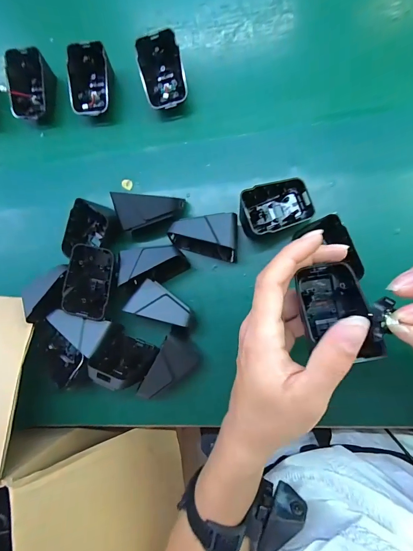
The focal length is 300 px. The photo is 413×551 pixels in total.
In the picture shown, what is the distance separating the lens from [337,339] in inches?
6.68

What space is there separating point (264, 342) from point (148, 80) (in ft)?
1.014

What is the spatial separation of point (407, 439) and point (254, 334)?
33.0 centimetres

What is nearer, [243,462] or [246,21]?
[243,462]

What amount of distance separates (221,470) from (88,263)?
22.6cm

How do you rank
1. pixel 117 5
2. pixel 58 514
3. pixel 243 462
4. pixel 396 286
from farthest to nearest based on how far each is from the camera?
1. pixel 117 5
2. pixel 58 514
3. pixel 243 462
4. pixel 396 286

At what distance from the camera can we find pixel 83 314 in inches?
11.62

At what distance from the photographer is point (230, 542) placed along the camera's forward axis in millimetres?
244

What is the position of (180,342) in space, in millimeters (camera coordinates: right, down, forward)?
(-24, 64, 284)

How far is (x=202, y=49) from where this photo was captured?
338 mm

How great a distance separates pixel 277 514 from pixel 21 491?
21.6 cm

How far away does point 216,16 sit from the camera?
342 millimetres

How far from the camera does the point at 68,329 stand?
0.947ft

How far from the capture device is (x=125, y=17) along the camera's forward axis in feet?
2.420

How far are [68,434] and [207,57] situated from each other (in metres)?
0.451

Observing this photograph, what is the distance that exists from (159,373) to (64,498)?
0.490ft

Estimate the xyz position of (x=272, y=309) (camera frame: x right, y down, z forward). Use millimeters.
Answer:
(41, 21, 189)

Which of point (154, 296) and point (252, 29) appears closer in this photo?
point (154, 296)

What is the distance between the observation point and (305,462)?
33.1cm

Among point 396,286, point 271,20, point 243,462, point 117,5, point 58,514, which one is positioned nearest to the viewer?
point 396,286

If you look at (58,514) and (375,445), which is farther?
(375,445)

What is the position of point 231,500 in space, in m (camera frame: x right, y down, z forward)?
(0.019, 0.168, 0.225)

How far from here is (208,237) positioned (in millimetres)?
273
